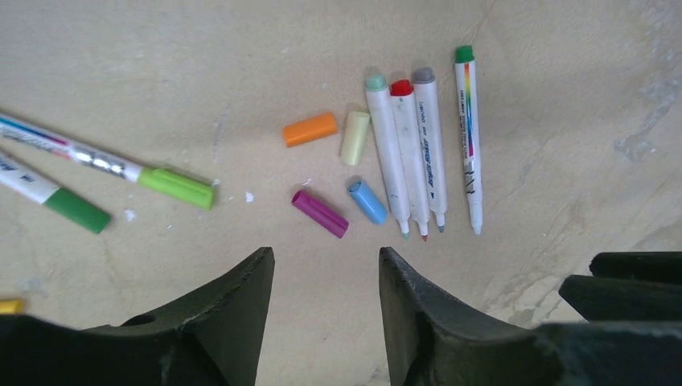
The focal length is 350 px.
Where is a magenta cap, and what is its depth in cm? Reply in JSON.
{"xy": [309, 204], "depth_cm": 21.3}
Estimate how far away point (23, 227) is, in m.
0.20
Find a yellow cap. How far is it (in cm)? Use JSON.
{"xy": [359, 118], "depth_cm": 19.4}
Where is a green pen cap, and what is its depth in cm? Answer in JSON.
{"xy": [159, 180], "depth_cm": 19.1}
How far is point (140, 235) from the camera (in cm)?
21.4
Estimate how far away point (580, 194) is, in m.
0.26
